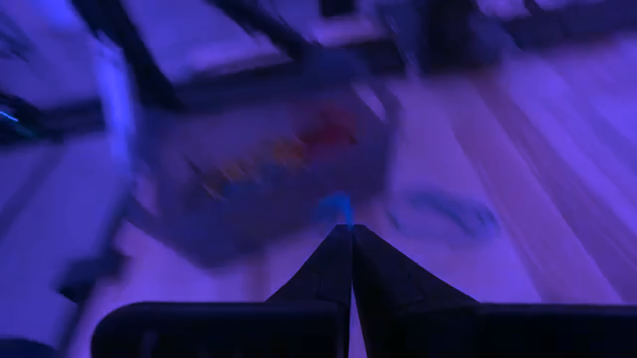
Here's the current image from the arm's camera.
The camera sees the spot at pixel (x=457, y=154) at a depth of 29.4 cm.
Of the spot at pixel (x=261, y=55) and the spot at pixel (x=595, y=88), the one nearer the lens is the spot at pixel (x=595, y=88).
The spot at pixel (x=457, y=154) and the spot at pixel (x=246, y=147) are 21.0 cm apart.
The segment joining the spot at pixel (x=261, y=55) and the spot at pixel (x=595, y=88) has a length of 40.2 cm.
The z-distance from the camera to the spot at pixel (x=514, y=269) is 21.7 cm.
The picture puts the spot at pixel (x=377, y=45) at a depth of 42.3 cm.
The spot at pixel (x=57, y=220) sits 32.8 cm from the camera.
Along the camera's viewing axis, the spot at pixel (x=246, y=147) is 34.7 cm out.
